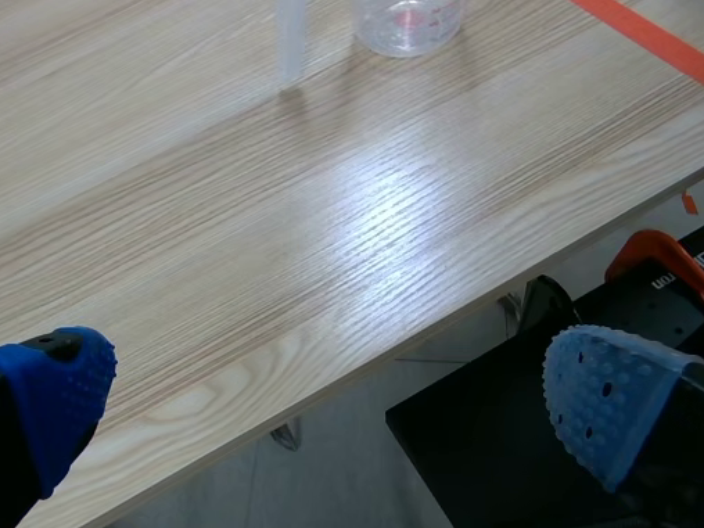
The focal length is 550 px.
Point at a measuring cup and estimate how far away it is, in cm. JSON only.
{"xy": [403, 21], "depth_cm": 33.7}
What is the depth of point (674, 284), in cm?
47.7
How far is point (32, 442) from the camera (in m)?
0.089
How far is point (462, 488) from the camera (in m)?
0.456
